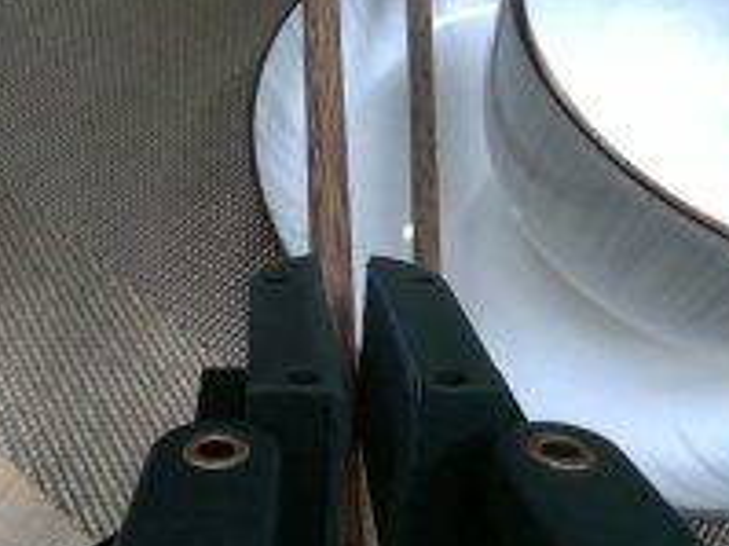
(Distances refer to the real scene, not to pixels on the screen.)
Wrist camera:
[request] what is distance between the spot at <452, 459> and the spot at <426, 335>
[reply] Roughly 0.6 in
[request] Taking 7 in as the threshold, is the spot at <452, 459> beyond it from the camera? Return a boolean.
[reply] False
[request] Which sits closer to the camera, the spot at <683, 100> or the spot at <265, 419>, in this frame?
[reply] The spot at <265, 419>
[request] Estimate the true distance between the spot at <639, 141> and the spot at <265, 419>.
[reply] Roughly 6.0 in
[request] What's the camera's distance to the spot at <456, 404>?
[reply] Roughly 3.1 in
